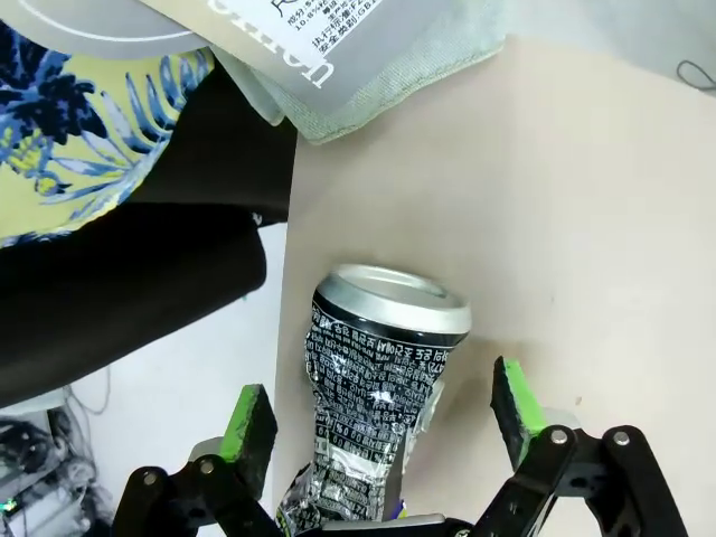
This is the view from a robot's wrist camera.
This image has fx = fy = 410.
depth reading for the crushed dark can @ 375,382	4.6 in
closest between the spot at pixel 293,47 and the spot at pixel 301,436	The spot at pixel 293,47
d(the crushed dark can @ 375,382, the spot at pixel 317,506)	2.2 in
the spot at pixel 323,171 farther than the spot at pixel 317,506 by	1.1 in
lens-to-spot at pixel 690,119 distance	5.1 in
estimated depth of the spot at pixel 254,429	4.5 in
